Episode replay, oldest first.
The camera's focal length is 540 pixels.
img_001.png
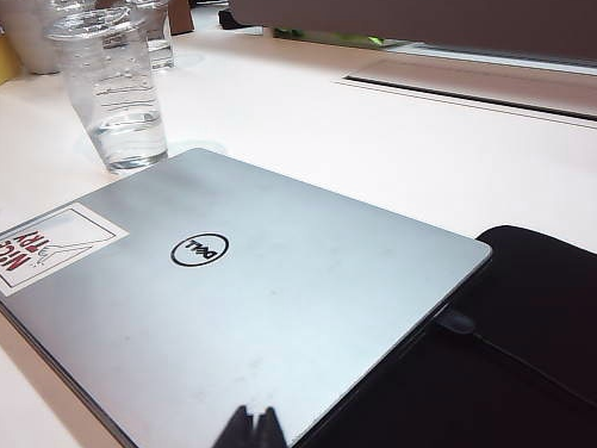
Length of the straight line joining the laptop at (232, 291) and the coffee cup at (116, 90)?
Around 27.9 centimetres
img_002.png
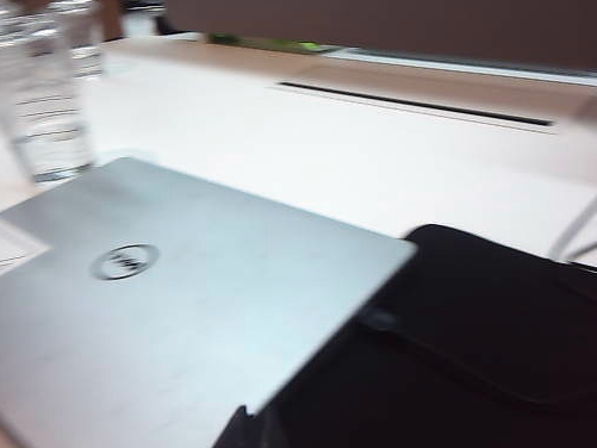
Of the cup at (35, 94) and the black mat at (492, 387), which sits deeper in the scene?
The cup
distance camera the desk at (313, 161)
Around 52.5 centimetres
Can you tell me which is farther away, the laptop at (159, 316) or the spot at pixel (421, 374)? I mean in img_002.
The laptop at (159, 316)
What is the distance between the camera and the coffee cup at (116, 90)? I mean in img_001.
Around 51.3 centimetres
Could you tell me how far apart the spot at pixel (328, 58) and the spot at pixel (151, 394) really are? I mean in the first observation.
Around 67.3 centimetres
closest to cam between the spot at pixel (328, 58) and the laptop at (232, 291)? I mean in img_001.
The laptop at (232, 291)
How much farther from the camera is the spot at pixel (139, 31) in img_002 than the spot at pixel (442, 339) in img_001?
86.9 centimetres
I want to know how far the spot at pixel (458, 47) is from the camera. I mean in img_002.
Around 70.0 centimetres
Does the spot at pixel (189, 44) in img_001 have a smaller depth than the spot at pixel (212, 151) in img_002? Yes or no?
No
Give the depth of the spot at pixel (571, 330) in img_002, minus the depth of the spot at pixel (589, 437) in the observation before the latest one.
5.7 centimetres
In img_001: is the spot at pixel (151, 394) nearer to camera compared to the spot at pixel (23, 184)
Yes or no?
Yes
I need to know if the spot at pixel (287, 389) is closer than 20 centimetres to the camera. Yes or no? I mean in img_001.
No
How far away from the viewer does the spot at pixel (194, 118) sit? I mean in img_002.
Around 66.5 centimetres
